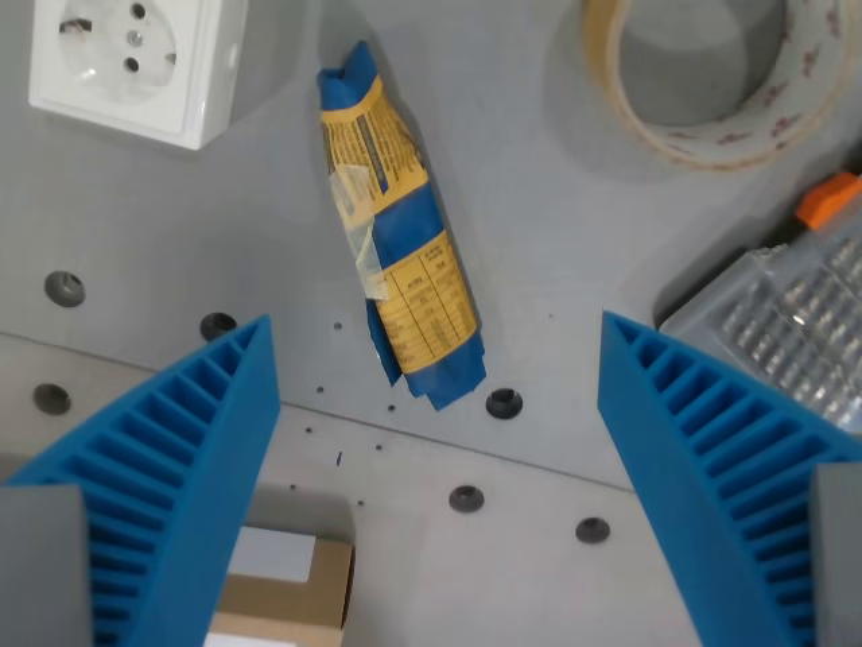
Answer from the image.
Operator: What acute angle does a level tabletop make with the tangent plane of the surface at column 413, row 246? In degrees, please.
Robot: 27 degrees.
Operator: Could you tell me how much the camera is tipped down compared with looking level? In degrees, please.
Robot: 64 degrees.
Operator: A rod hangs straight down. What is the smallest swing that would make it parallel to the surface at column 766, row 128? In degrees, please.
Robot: 2 degrees.
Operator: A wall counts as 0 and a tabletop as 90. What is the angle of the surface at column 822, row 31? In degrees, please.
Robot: 1 degree.
